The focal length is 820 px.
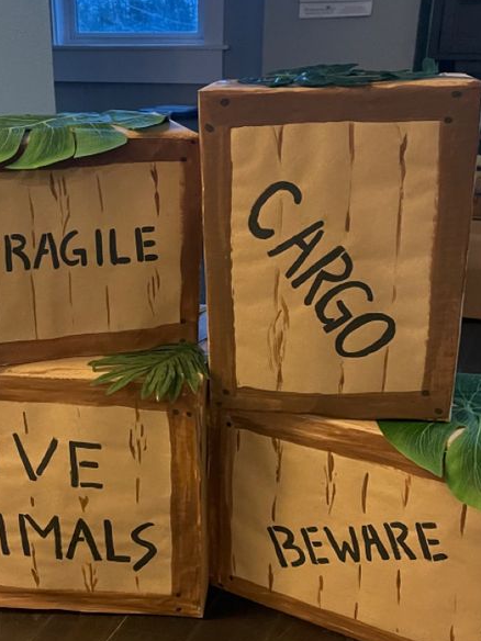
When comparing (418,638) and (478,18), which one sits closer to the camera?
(418,638)

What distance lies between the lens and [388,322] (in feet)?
3.94

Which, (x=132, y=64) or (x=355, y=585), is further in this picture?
(x=132, y=64)

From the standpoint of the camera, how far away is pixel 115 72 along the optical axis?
374cm

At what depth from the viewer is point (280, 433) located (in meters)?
1.28

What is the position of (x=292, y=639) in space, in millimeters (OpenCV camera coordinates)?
(87, 527, 1321)

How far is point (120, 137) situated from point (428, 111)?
0.43m

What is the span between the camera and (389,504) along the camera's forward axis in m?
1.23

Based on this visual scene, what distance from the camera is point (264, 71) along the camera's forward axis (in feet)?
11.4

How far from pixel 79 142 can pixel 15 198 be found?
0.41 ft

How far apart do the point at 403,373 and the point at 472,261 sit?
5.50 feet

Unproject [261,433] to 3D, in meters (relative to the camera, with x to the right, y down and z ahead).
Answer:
(0.03, 0.18, 1.30)

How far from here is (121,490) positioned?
130 centimetres

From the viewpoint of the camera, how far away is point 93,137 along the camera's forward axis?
1.19 meters

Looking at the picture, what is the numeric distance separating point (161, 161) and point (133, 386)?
0.34 metres

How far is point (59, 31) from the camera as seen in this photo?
3.86 metres

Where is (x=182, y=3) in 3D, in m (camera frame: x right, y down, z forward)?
(-0.25, -1.36, 3.64)

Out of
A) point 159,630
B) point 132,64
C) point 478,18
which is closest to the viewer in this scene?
point 159,630

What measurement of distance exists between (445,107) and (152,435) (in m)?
0.63

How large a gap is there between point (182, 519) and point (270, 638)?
0.81 ft

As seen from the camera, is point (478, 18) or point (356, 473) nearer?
point (356, 473)

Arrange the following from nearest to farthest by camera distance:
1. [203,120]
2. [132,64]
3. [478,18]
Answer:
1. [203,120]
2. [478,18]
3. [132,64]

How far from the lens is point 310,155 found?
1.13m
